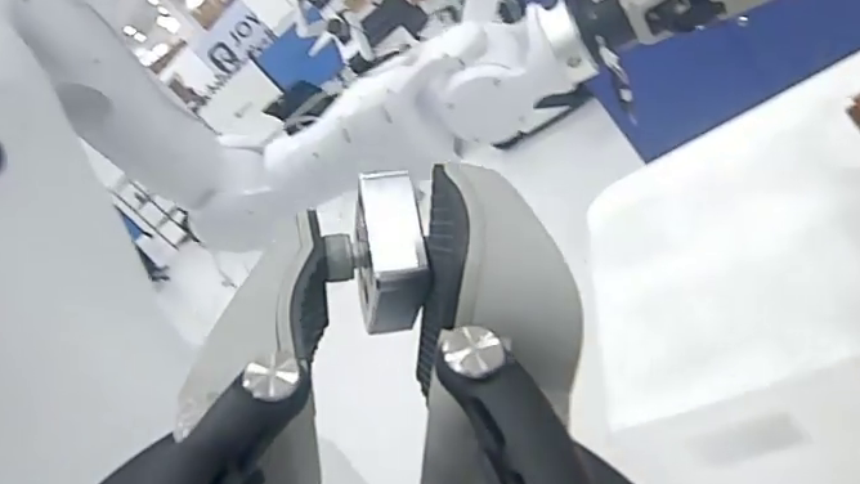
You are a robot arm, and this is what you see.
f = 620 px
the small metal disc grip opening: 1.3 centimeters
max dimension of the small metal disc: 3.3 centimeters
